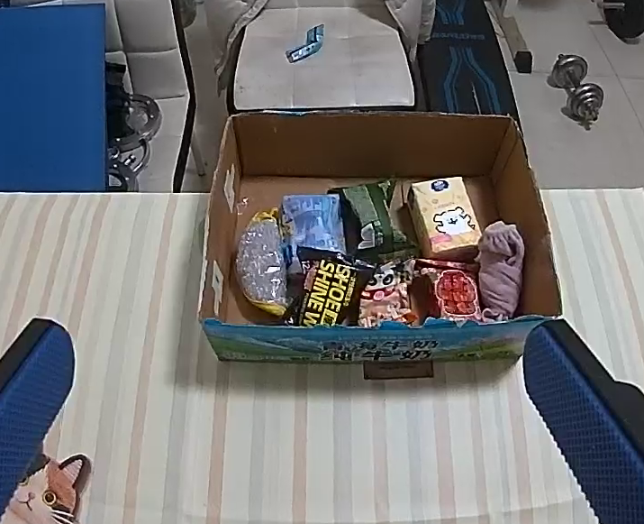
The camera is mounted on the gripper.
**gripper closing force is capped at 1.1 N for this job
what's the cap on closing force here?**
the closing force is capped at 1.1 N.

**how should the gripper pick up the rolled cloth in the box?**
pinch it gently around the middle and lift straight up so it clears the side of the box.

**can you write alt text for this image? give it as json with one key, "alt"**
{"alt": "an open cardboard box of colorful packages on a striped tablecloth, seen between two blue gripper fingers"}

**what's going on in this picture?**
an open cardboard box holding assorted packets and a rolled-up cloth sits on a striped tablecloth, with two blue gripper fingers at the sides and chairs and a dumbbell behind.

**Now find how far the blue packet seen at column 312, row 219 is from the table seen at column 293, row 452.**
9.7in

